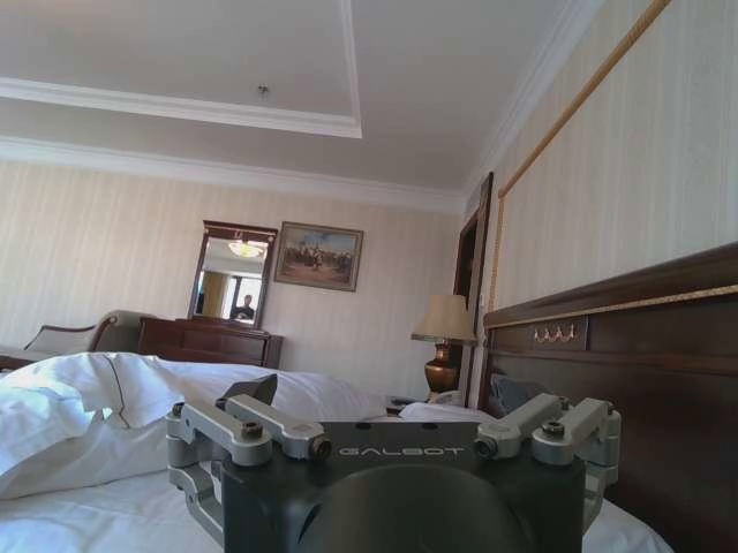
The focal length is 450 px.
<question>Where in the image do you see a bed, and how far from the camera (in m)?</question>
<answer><91, 507>, 0.80 meters</answer>
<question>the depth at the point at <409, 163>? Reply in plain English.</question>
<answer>Looking through the camera, the point at <409, 163> is about 3.88 meters away.</answer>
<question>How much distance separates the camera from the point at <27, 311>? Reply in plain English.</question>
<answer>In this image, the depth of the point at <27, 311> is roughly 4.39 meters.</answer>
